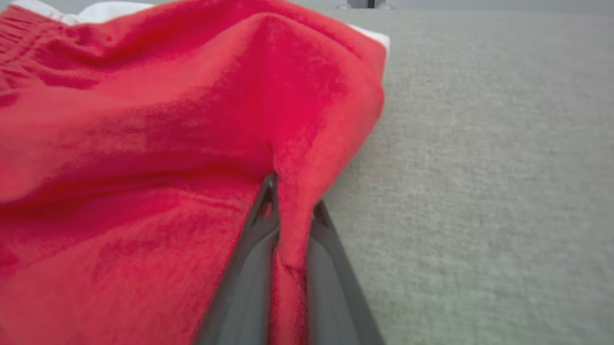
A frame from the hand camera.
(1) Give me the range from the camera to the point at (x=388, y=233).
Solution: 9.3 cm
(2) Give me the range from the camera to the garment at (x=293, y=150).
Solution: 9.5 cm
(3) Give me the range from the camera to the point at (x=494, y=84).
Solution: 13.7 cm
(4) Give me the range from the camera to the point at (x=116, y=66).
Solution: 12.3 cm
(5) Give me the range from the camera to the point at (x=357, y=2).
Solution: 46.5 cm
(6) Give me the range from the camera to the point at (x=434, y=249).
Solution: 8.9 cm
